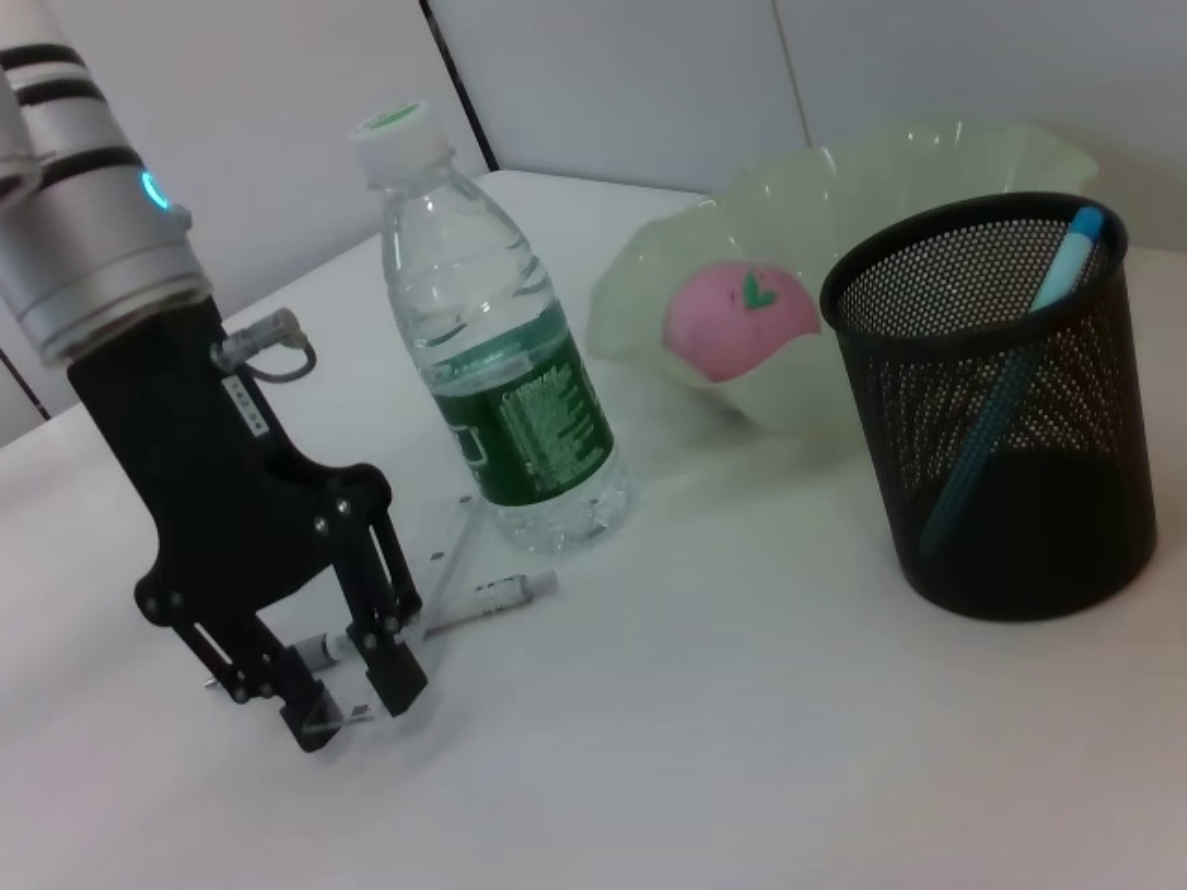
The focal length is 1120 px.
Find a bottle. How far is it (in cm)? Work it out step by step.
Pixel: (501, 371)
Edge pixels: (390, 113), (578, 542)
Size in the image = sqrt((578 - 390)^2 + (542 - 113)^2) = 468 px
True size: about 17.8 cm
Distance from the camera = focal length * true size / size in the image = 1120 * 17.8 / 468 = 42.6 cm
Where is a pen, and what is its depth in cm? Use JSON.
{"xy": [486, 596], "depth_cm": 43.6}
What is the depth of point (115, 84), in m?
0.807
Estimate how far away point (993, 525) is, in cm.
33.0
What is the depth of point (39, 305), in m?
0.320
